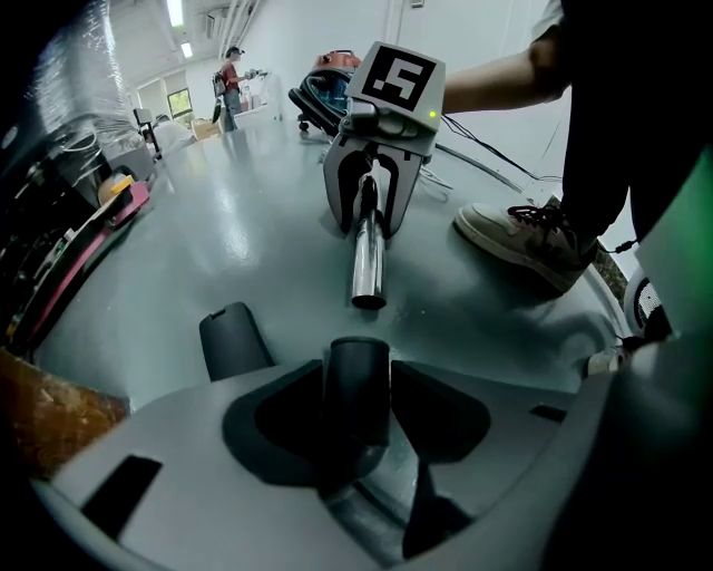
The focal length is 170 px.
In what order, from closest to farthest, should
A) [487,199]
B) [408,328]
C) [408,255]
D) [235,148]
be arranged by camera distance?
[408,328] → [408,255] → [487,199] → [235,148]

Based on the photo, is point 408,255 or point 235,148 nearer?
point 408,255

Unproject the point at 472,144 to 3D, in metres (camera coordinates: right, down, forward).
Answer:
(0.593, -0.697, 0.611)

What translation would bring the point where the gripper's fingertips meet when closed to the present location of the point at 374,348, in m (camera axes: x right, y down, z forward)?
(0.003, -0.013, -0.015)

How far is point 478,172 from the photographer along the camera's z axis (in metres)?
0.587

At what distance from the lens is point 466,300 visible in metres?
0.174

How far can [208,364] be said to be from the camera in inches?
3.96

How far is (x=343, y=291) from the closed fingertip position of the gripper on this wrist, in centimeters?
7.4

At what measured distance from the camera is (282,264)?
0.590 feet

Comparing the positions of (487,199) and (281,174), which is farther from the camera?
(487,199)

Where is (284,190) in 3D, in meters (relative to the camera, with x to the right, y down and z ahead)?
(-0.138, -0.174, 0.285)

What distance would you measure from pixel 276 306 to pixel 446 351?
0.165 meters

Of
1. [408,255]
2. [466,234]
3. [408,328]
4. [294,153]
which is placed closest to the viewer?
[408,328]

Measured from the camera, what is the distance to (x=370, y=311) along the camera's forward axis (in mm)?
157

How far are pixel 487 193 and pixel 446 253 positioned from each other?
42.6 cm

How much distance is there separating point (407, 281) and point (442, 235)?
122 millimetres

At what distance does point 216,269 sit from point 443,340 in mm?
263

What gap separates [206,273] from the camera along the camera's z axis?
163mm

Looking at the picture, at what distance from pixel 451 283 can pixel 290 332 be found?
18.4 centimetres

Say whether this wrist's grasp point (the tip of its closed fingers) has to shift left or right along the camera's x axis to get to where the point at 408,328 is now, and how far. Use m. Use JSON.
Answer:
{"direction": "right", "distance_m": 0.040}

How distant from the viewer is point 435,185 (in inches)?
14.64

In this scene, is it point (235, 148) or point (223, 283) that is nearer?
point (223, 283)

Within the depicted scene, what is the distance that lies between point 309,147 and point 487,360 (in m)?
0.724

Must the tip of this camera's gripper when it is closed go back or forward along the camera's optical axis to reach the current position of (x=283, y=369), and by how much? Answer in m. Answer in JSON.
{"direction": "back", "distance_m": 0.033}

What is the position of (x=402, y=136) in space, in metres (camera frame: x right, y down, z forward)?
(0.046, -0.145, 0.135)

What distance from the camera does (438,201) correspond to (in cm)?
31.6

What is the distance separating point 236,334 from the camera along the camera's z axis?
4.59 inches
